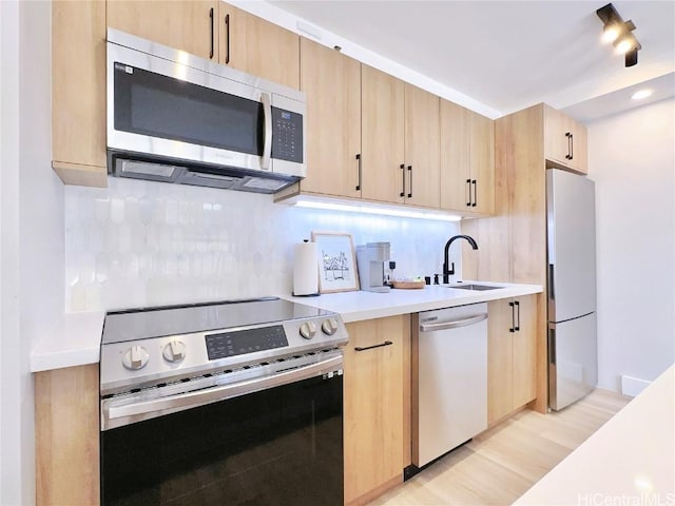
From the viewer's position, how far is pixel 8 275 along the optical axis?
0.70 m

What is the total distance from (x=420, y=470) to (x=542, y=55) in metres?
2.70

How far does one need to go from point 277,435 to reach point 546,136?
264cm

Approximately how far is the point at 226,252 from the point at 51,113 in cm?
84

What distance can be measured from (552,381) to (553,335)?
0.33 metres

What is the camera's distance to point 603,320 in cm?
277

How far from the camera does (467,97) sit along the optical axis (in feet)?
9.30

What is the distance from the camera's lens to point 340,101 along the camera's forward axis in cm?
172

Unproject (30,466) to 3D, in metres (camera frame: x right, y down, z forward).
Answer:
(-0.74, 0.51, 0.79)

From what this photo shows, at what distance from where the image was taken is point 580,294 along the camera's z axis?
100 inches

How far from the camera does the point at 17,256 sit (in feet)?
2.35

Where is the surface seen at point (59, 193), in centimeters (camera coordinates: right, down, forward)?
(-104, -22, 123)

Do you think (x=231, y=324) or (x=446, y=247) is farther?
(x=446, y=247)

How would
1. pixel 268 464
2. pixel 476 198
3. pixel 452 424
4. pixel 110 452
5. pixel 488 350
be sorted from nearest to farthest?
pixel 110 452
pixel 268 464
pixel 452 424
pixel 488 350
pixel 476 198

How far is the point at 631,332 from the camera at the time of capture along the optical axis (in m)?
2.63

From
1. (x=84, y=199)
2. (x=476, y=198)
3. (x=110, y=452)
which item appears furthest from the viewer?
(x=476, y=198)

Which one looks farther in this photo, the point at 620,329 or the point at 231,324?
the point at 620,329

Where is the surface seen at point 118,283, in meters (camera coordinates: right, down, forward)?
(-0.94, 0.13, 1.41)

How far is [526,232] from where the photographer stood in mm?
2480

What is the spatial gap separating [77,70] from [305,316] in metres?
1.15

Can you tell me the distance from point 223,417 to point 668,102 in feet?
11.8

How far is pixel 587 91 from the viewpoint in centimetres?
250

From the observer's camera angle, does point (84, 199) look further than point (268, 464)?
Yes
